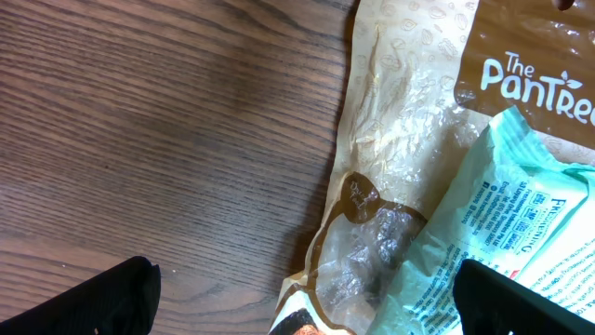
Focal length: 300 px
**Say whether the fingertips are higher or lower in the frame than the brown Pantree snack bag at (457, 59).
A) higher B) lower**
B) lower

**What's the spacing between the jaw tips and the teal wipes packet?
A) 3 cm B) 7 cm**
B) 7 cm

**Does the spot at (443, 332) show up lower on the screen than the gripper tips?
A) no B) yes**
B) yes

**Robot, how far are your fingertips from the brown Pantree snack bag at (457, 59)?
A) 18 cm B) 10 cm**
B) 10 cm

